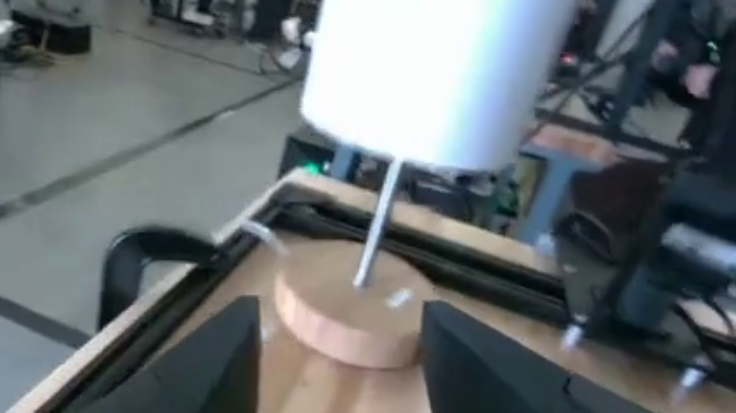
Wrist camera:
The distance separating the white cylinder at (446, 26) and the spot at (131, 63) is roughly 453.4 centimetres.
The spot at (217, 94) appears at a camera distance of 414.2 centimetres.
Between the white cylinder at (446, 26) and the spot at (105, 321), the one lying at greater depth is the spot at (105, 321).
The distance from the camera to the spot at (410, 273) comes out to 51.3 centimetres.
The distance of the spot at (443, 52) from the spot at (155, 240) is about 26.0 centimetres.
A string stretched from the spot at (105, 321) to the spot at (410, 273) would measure 26.6 centimetres.
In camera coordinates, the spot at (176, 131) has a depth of 323.9 centimetres.
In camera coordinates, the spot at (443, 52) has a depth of 34.4 centimetres.
